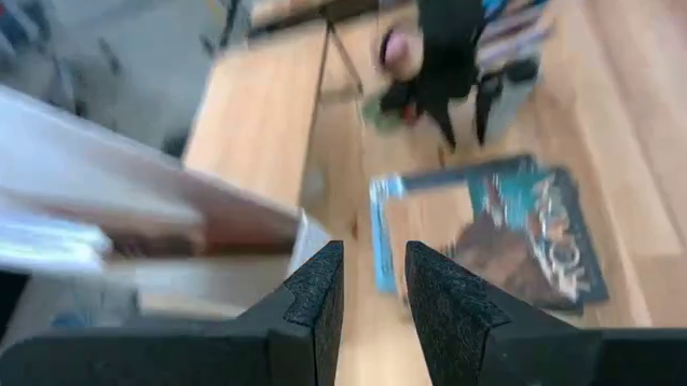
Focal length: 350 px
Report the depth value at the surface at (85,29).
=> 3.068 m
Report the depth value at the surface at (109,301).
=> 1.658 m
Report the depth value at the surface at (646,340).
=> 0.034 m
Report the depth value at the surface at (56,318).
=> 1.755 m
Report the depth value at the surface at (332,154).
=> 0.579 m
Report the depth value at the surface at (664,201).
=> 0.376 m
